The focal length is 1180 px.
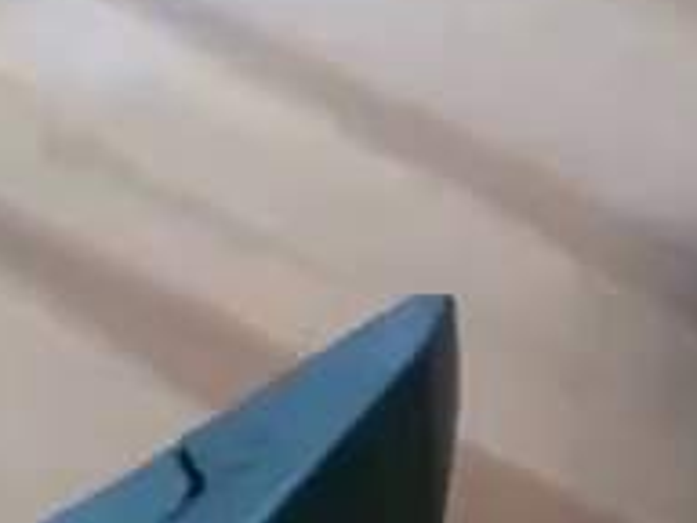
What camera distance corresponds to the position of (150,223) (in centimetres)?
16.1

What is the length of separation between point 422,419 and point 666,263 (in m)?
0.08

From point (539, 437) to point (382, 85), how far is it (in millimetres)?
63

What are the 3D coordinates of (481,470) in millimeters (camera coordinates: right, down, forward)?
(16, 24, 140)

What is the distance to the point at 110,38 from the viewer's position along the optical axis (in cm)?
18.3

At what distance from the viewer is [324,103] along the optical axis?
0.580ft

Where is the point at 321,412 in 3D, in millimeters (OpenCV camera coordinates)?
(-1, 10, 83)

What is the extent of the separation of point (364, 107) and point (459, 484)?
63mm

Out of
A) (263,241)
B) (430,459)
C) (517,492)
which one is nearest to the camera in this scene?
(430,459)

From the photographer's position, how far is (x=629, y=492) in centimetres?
13.8

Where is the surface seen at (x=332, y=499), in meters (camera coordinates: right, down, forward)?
(-0.001, 0.015, 0.077)

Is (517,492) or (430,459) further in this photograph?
(517,492)

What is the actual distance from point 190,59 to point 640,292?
7.5 centimetres

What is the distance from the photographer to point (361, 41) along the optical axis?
0.19 metres

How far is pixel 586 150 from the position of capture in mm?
174

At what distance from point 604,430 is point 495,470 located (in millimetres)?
15

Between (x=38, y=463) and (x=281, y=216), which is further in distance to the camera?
(x=281, y=216)

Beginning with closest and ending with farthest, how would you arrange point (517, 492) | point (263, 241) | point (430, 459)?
1. point (430, 459)
2. point (517, 492)
3. point (263, 241)

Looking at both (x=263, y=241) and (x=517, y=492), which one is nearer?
(x=517, y=492)

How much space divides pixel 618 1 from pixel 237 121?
0.228 ft

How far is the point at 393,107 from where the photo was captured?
177 millimetres

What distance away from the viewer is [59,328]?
0.494ft

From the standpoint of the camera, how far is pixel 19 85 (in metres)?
0.18
